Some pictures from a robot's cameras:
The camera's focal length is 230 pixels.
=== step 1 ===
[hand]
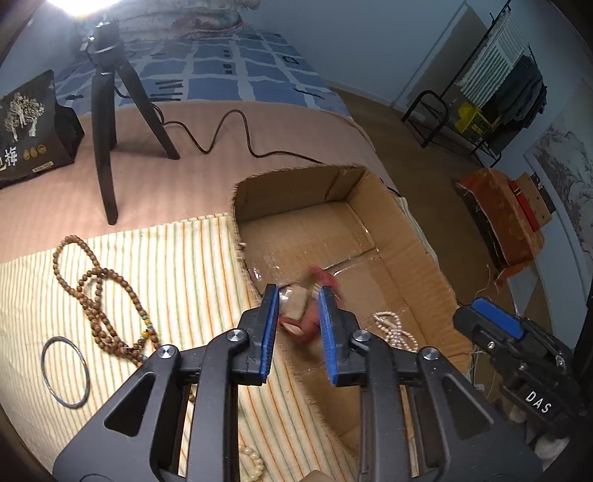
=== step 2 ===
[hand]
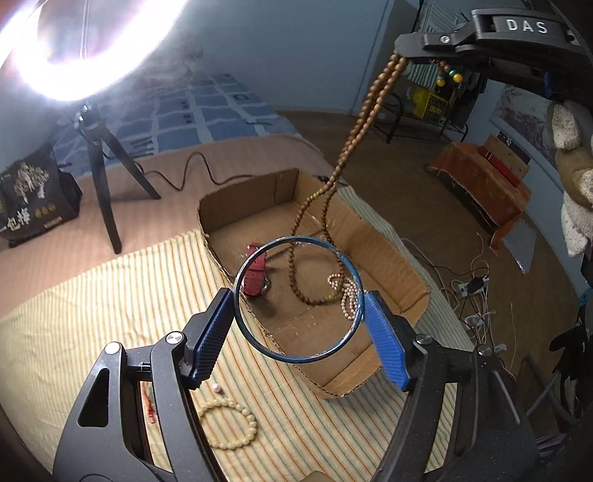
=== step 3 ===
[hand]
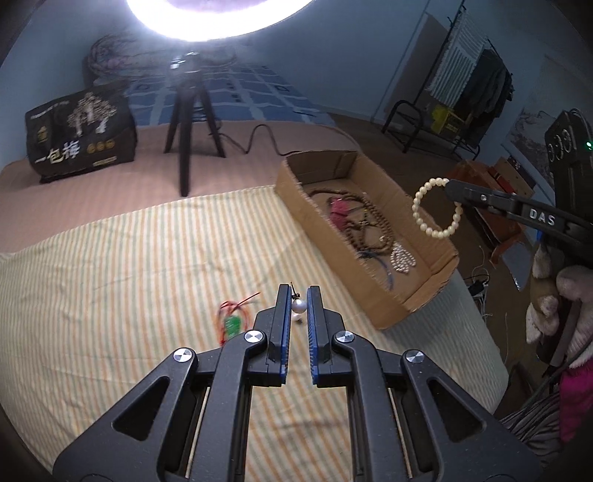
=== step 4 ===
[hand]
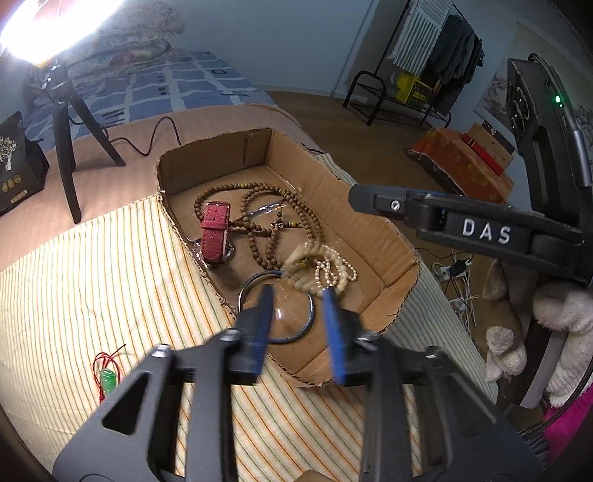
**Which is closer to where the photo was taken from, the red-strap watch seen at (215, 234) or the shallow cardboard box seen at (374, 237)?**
the red-strap watch

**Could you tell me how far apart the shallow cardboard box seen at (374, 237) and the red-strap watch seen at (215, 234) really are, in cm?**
16.6cm

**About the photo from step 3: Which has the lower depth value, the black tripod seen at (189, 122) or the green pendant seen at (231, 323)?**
the green pendant

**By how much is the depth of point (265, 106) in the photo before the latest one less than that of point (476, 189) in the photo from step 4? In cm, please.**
43.7cm

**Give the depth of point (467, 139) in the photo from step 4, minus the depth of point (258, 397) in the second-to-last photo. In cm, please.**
107.0cm

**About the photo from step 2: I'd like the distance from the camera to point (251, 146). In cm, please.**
48.0cm

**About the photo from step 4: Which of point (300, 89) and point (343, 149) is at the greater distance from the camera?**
point (300, 89)

